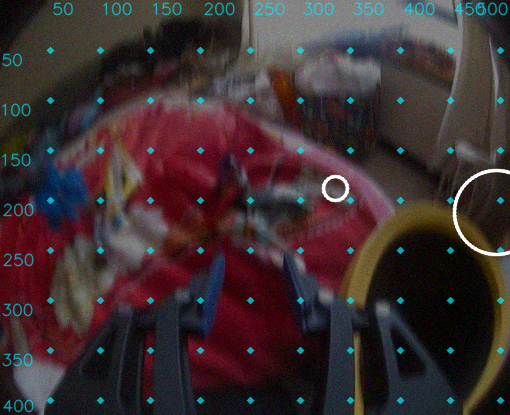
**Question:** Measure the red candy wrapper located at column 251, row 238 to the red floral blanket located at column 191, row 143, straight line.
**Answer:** 218 mm

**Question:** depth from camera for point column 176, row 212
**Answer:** 201 mm

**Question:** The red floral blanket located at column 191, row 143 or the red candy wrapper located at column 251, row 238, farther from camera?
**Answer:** The red floral blanket

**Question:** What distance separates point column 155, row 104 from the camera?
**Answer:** 591 mm

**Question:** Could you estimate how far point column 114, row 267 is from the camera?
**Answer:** 154 mm

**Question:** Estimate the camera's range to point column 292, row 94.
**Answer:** 1380 mm

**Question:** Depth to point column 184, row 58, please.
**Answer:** 1173 mm

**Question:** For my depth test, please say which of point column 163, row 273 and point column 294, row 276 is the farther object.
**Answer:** Point column 163, row 273

